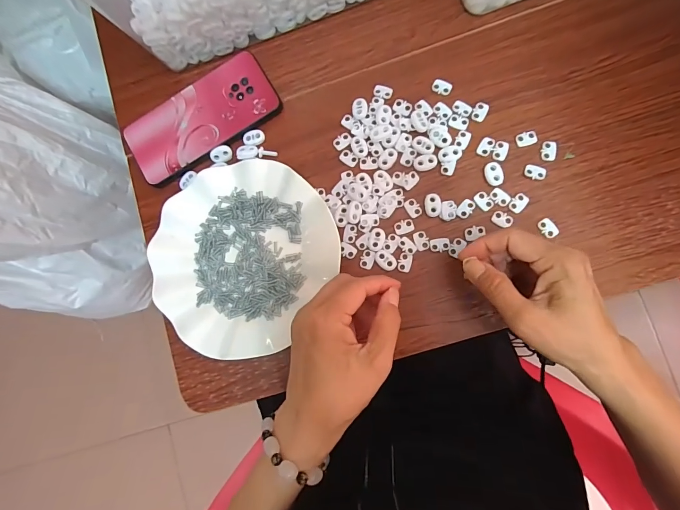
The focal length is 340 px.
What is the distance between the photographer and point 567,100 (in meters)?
0.334

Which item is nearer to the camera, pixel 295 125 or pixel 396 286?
pixel 396 286

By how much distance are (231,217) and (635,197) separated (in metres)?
0.389

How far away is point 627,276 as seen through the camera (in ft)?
1.021

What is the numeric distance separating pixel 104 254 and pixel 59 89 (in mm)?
312

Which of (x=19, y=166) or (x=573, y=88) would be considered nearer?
(x=573, y=88)

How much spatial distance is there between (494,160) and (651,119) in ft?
0.492

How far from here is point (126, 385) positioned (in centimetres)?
171.2

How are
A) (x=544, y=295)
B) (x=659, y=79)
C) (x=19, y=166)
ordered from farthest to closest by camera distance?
(x=19, y=166)
(x=659, y=79)
(x=544, y=295)

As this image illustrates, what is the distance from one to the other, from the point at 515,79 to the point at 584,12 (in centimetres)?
9.4

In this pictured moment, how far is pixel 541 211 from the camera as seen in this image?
32.3 centimetres

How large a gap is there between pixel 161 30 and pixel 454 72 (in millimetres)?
291

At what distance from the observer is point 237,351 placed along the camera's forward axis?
1.056 ft

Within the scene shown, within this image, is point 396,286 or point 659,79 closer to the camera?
point 396,286

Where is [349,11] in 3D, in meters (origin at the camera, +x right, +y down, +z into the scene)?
(0.010, -0.263, 0.365)

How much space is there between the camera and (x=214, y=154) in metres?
0.355

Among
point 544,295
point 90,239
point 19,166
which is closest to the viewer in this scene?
point 544,295

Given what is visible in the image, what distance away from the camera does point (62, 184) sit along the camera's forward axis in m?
0.526

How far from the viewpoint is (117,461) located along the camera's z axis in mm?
1656

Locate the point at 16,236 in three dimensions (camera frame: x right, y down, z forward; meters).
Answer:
(-0.459, -0.026, 0.482)

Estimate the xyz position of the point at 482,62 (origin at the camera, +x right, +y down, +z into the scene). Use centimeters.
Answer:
(14.5, -19.5, 34.4)

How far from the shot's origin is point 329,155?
1.154 ft

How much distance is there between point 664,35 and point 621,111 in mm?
78
